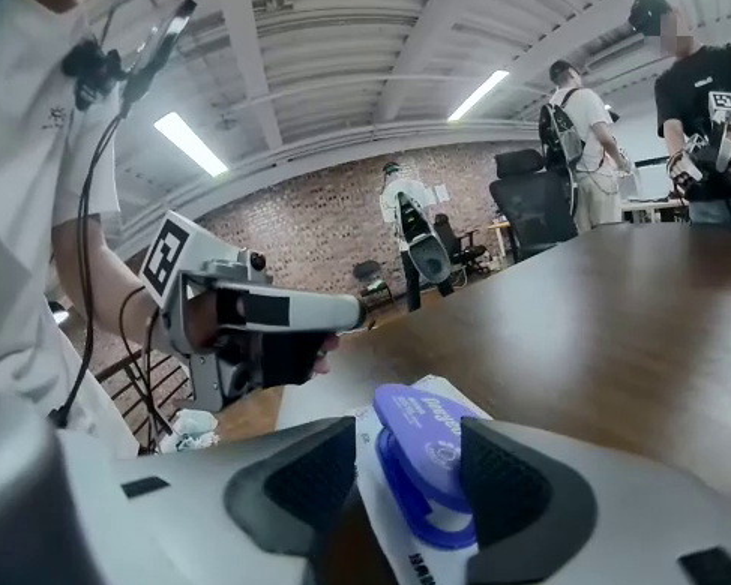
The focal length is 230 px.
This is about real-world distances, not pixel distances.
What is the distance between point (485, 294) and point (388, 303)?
3.208 metres

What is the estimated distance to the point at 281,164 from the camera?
313.7cm

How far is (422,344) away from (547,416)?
21.7cm

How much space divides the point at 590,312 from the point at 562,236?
115.5 cm

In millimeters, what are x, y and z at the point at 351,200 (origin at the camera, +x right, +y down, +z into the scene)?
(-230, -1430, 3435)

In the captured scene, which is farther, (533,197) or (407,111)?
(407,111)

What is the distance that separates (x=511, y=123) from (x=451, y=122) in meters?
1.291

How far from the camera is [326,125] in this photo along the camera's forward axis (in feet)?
10.166

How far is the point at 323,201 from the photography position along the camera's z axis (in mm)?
3365

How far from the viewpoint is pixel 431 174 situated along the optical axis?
11.814 ft

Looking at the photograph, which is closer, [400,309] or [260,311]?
[260,311]

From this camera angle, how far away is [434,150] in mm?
3563

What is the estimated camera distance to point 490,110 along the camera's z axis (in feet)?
10.049

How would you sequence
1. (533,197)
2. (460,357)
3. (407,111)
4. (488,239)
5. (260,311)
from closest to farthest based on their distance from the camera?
(260,311), (460,357), (533,197), (407,111), (488,239)

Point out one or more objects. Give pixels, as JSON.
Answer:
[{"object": "lid", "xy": [422, 435]}]

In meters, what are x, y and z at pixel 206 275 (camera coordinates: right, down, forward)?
(-0.117, -0.014, 0.154)

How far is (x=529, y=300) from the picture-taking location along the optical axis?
326 mm

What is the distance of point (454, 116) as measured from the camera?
100.14 inches
